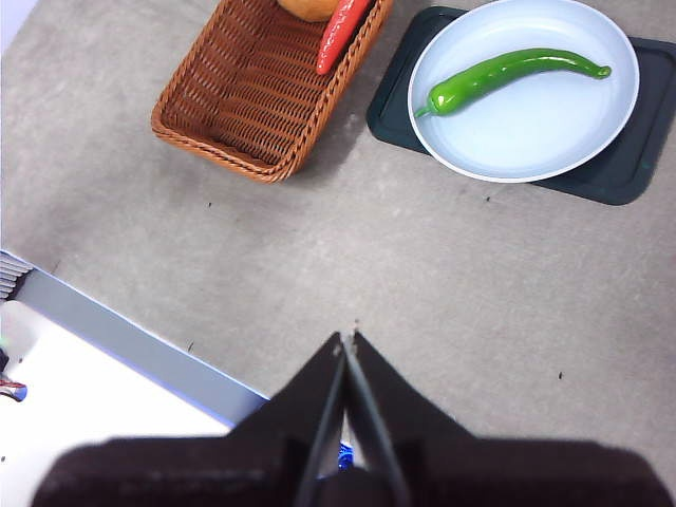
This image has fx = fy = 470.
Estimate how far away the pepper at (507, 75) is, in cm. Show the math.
Real size ≈ 14.3 cm
Opposite edges: (429, 94), (586, 58)
Size in the image = √((586 - 429)² + (94 - 58)²) = 161 px
Distance = focal length · real size / size in the image = 470 · 14.3 / 161 = 41.7 cm
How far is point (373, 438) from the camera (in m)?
0.089
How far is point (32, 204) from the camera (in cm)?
62.0
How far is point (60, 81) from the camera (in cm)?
67.6
